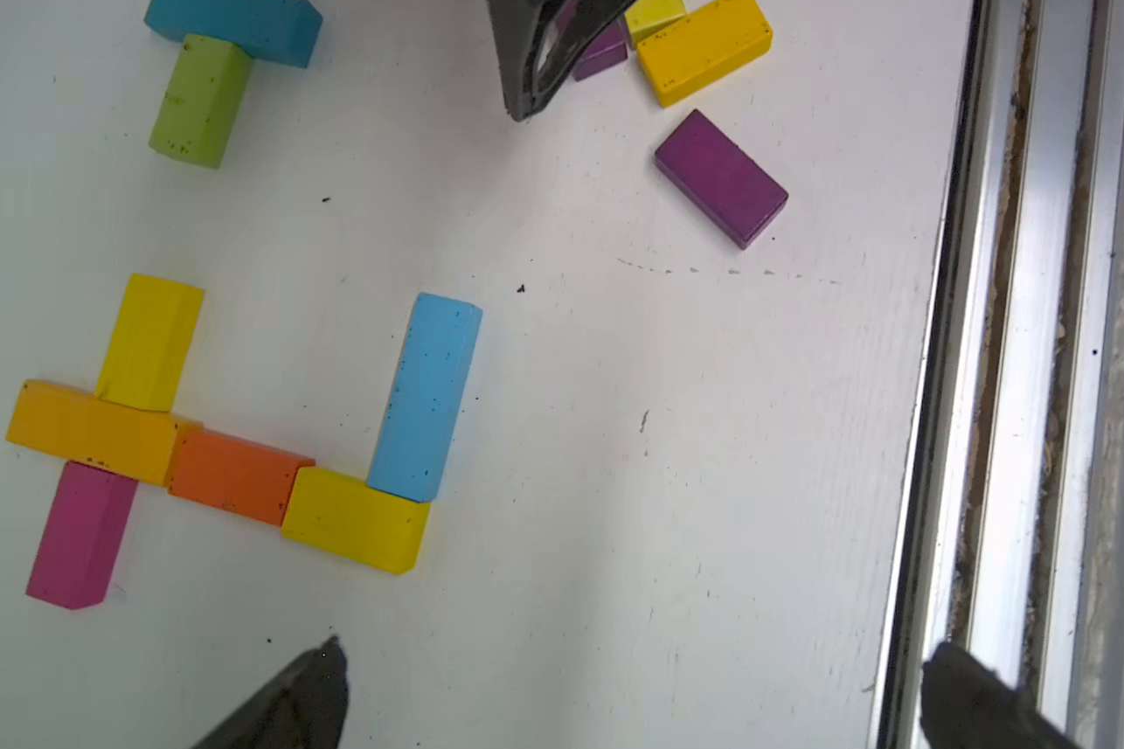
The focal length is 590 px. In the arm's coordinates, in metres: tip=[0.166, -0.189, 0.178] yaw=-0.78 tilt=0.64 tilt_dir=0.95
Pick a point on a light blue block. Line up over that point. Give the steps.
Light blue block: at (426, 398)
Where the gripper would land: (681, 527)
Gap right in the picture ≈ -0.114 m
Gap up in the picture ≈ 0.054 m
Picture right, in the arm's axes = (cos(yaw), sin(yaw)) = (cos(-0.78), sin(-0.78)) = (0.711, -0.703)
Picture up, in the arm's axes = (-sin(yaw), cos(yaw)) = (0.703, 0.711)
Move = gap right * picture right + gap up * picture up = -0.114 * (0.711, -0.703) + 0.054 * (0.703, 0.711) = (-0.043, 0.119) m
Target = tip + move = (0.166, -0.189) + (-0.043, 0.119) = (0.123, -0.070) m
Distance to move = sqrt((-0.043)^2 + 0.119^2) = 0.127 m
Lined up before moving (within 0.02 m)? 0.127 >= 0.02, so no
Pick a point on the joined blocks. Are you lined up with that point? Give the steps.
Joined blocks: at (238, 475)
Where the gripper would land: (681, 527)
Gap right in the picture ≈ -0.204 m
Gap up in the picture ≈ 0.022 m
Picture right, in the arm's axes = (cos(yaw), sin(yaw)) = (cos(-0.78), sin(-0.78)) = (0.711, -0.703)
Picture up, in the arm's axes = (-sin(yaw), cos(yaw)) = (0.703, 0.711)
Move = gap right * picture right + gap up * picture up = -0.204 * (0.711, -0.703) + 0.022 * (0.703, 0.711) = (-0.130, 0.159) m
Target = tip + move = (0.166, -0.189) + (-0.130, 0.159) = (0.036, -0.030) m
Distance to move = sqrt((-0.130)^2 + 0.159^2) = 0.205 m
Lined up (within 0.02 m)? 0.205 >= 0.02, so no
